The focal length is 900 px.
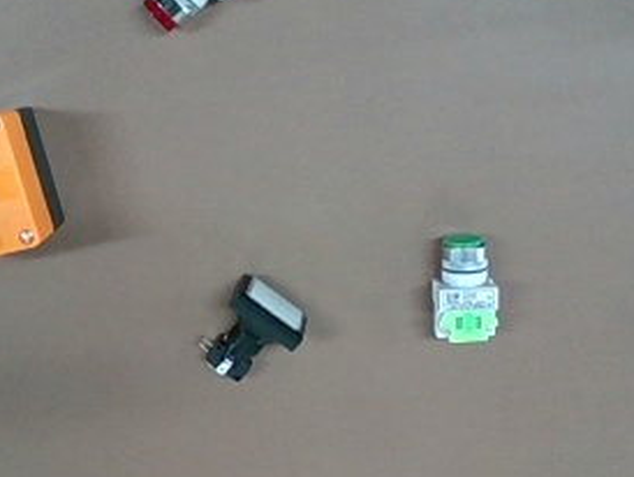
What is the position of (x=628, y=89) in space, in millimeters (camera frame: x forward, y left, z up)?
(560, -190, 91)

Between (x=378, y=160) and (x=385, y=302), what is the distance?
9.2 cm

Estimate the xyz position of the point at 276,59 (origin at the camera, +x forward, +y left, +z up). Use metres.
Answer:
(0.548, 0.025, 0.108)

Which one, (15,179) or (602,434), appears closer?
(15,179)

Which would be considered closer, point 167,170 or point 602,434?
point 167,170

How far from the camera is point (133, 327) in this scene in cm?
58.1

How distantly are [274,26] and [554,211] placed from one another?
21.0 cm

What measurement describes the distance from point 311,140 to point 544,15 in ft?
0.521

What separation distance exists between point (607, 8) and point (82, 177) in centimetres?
33.6

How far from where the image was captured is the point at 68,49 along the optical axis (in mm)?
542

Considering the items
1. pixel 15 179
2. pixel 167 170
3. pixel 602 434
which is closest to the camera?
pixel 15 179

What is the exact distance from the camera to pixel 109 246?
0.569 meters

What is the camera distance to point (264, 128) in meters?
0.557

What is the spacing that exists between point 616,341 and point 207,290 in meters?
0.271

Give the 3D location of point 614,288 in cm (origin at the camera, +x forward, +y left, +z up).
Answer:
(58.7, -19.2, -3.3)

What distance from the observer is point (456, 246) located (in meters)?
0.559

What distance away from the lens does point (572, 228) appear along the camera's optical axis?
57.8 centimetres

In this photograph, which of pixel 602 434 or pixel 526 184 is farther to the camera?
pixel 602 434

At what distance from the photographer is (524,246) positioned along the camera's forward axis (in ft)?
1.900

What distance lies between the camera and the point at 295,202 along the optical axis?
568 millimetres

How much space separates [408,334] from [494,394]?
0.237ft

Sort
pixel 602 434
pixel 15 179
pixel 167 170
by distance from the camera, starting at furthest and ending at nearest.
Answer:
pixel 602 434 → pixel 167 170 → pixel 15 179

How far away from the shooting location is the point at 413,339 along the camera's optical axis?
590 mm
